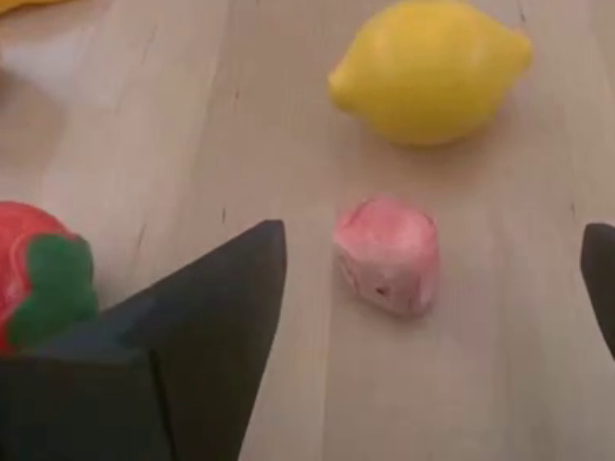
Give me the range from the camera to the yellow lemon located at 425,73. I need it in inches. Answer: Approximately 5.7 in.
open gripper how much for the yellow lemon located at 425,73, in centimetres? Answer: Approximately 4.6 cm.
